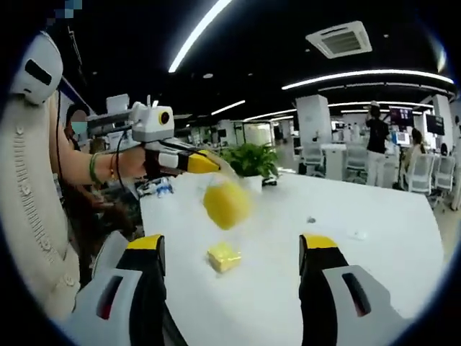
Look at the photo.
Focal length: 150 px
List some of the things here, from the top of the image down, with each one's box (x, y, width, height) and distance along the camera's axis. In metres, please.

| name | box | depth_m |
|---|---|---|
| white chair | [302, 142, 23, 35] | 3.224 |
| green potted plant | [221, 143, 58, 48] | 0.854 |
| white chair | [346, 144, 21, 41] | 2.280 |
| small dark object | [262, 177, 15, 10] | 1.087 |

